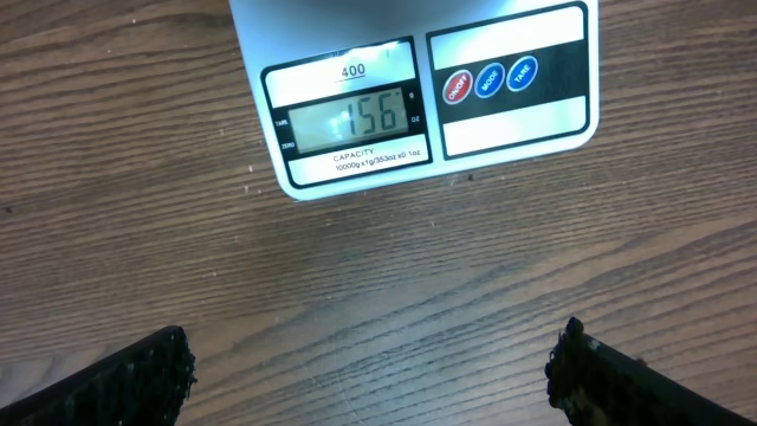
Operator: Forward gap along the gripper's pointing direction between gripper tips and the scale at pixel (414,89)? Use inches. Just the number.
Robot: 4.2
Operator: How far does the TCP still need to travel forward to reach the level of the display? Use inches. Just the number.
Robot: 4.1
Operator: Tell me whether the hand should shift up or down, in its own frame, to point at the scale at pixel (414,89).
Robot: up
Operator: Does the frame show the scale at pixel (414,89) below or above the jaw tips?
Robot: above
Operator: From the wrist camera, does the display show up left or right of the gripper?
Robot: left
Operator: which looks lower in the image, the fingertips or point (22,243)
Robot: the fingertips
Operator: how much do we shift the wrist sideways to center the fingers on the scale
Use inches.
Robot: right: 0.6
